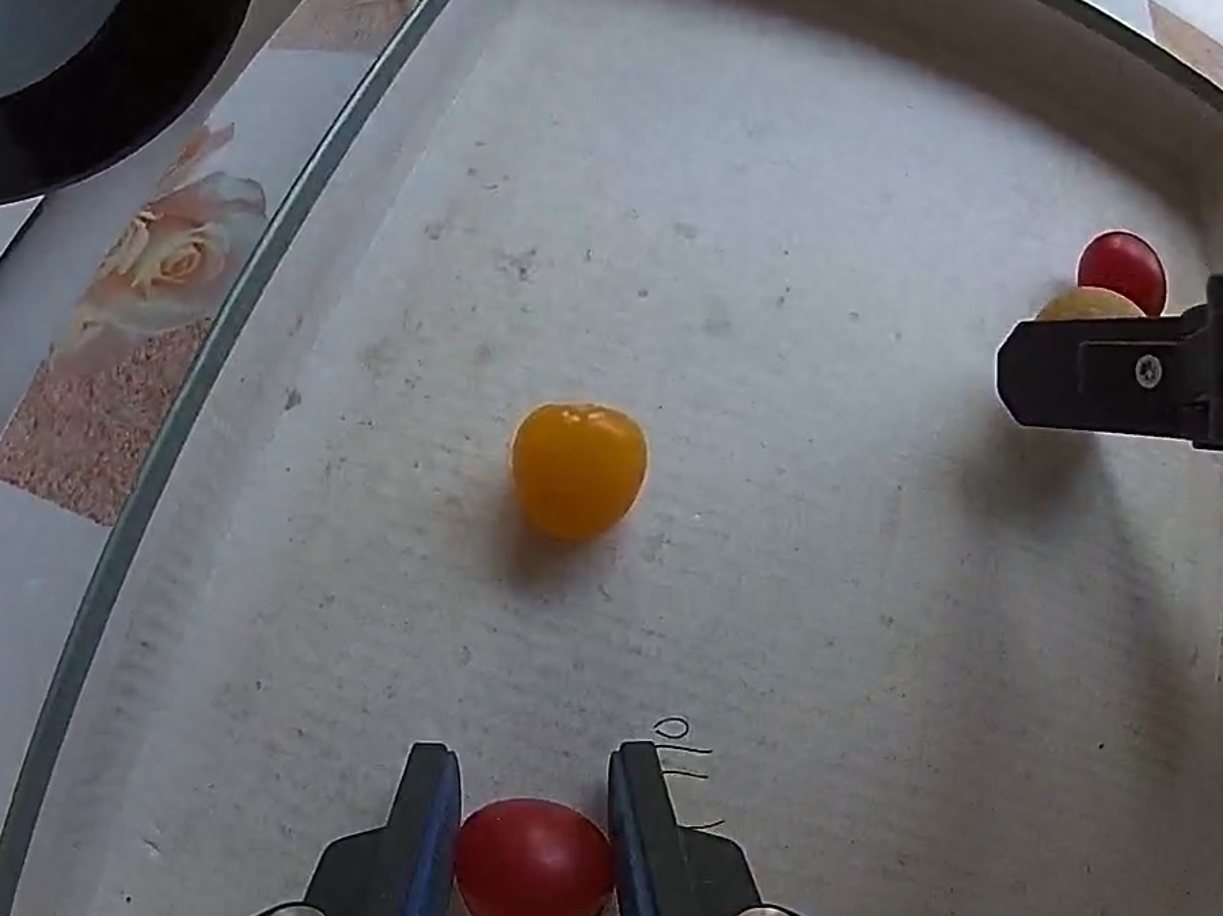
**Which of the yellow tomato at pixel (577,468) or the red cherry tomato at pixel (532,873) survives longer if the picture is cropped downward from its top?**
The red cherry tomato.

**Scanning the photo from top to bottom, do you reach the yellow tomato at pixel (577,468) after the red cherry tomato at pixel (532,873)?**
No.

